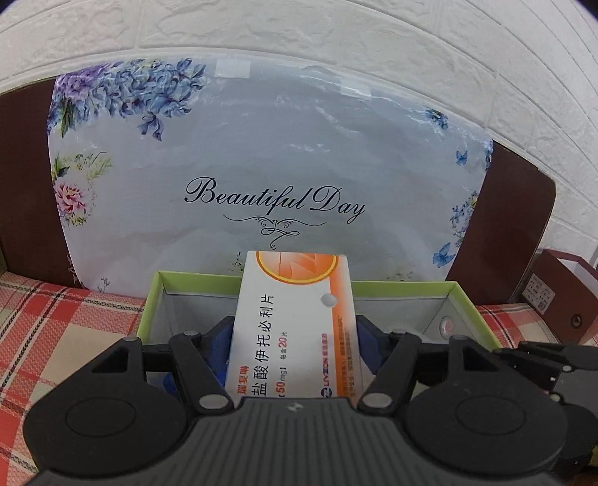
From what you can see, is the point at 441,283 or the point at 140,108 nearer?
the point at 140,108

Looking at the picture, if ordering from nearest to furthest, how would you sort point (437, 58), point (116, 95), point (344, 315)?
point (344, 315), point (116, 95), point (437, 58)

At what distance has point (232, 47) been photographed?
0.627 feet

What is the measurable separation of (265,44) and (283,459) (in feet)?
0.887

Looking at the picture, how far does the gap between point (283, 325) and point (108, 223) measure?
21.9 centimetres

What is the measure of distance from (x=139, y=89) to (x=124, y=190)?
94 millimetres

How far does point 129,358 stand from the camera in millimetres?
73

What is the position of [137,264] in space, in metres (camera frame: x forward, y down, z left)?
(0.265, 0.012, 0.169)

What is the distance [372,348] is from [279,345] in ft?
0.140

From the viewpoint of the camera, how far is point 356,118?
0.220 m

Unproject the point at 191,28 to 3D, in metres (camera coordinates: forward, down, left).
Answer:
(0.173, -0.200, 0.092)

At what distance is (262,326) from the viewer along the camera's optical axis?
0.130 metres

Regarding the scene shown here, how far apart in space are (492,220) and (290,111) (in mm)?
289

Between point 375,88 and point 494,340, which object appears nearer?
point 494,340

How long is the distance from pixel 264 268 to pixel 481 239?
31.2cm

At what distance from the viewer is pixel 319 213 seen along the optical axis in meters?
0.262

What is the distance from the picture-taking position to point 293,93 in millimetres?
203

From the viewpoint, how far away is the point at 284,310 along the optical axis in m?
0.137

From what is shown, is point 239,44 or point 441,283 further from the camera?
point 441,283

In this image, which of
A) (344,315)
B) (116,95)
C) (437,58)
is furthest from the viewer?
(437,58)

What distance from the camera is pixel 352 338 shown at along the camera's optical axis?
12.9cm

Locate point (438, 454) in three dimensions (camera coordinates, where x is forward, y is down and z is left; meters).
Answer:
(0.038, 0.039, -0.028)

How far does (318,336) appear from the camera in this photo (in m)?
0.129
